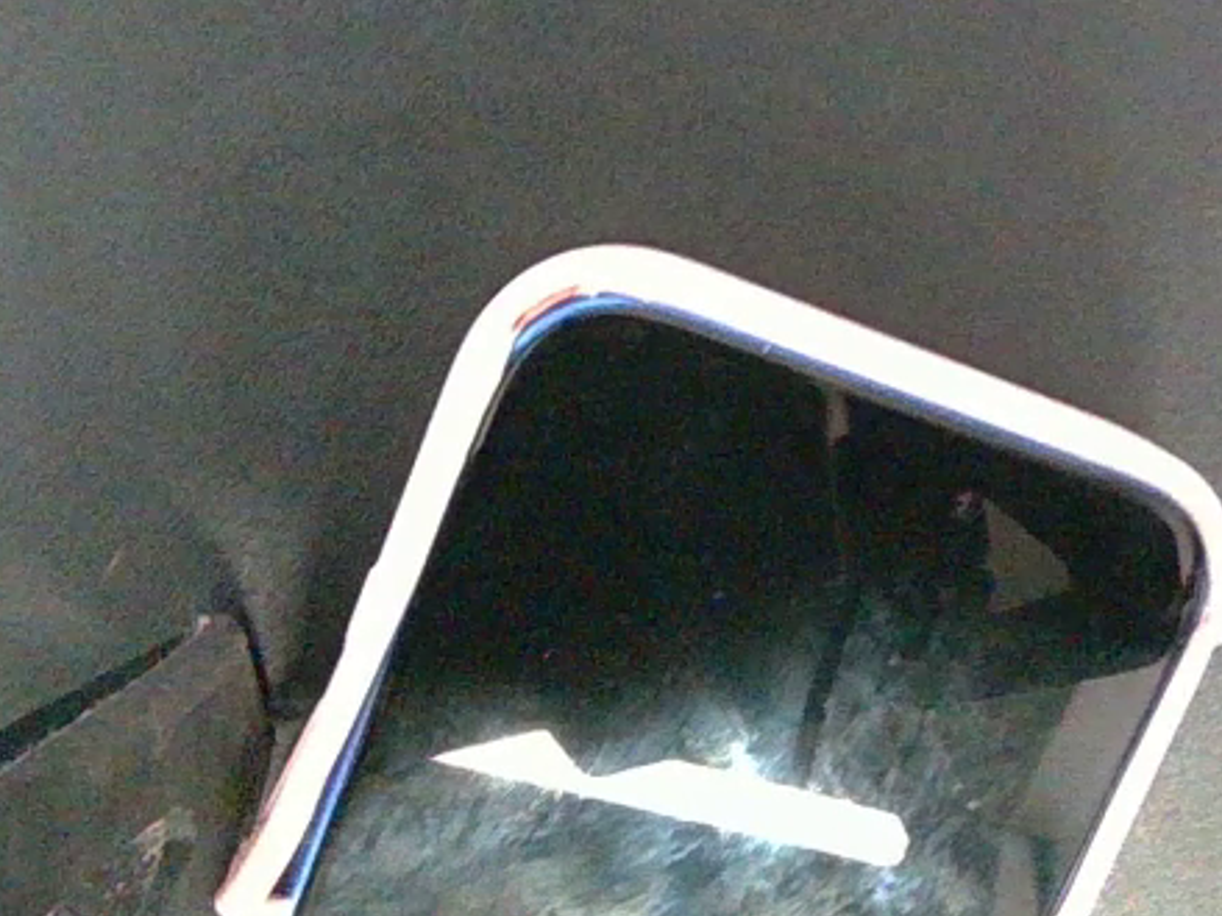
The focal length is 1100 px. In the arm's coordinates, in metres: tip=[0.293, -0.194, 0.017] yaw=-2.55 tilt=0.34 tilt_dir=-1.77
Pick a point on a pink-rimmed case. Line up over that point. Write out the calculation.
Pink-rimmed case: at (819, 338)
Spot straight below the gripper: (749, 674)
Gap right in the picture ≈ 0.007 m
Gap up in the picture ≈ 0.030 m
Picture right, in the arm's axes = (cos(yaw), sin(yaw)) = (cos(-2.55), sin(-2.55)) = (-0.830, -0.558)
Picture up, in the arm's axes = (-sin(yaw), cos(yaw)) = (0.558, -0.830)
Move = gap right × picture right + gap up × picture up = 0.007 × (-0.830, -0.558) + 0.030 × (0.558, -0.830) = (0.011, -0.029) m
Goal = tip + move = (0.293, -0.194) + (0.011, -0.029) = (0.304, -0.223) m
Length of the move = √(0.011² + (-0.029)²) = 0.031 m
Lined up before the move (within 0.02 m)? 0.031 ≥ 0.02, so no
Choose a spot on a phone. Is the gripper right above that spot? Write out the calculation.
Phone: at (778, 616)
Spot straight below the gripper: (749, 674)
Gap right in the picture ≈ 0.003 m
Gap up in the picture ≈ 0.005 m
Picture right, in the arm's axes = (cos(yaw), sin(yaw)) = (cos(-2.55), sin(-2.55)) = (-0.830, -0.558)
Picture up, in the arm's axes = (-sin(yaw), cos(yaw)) = (0.558, -0.830)
Move = gap right × picture right + gap up × picture up = 0.003 × (-0.830, -0.558) + 0.005 × (0.558, -0.830) = (0.000, -0.006) m
Goal = tip + move = (0.293, -0.194) + (0.000, -0.006) = (0.293, -0.200) m
Length of the move = √(0.000² + (-0.006)²) = 0.006 m
Lined up (within 0.02 m)? 0.006 < 0.02, so yes
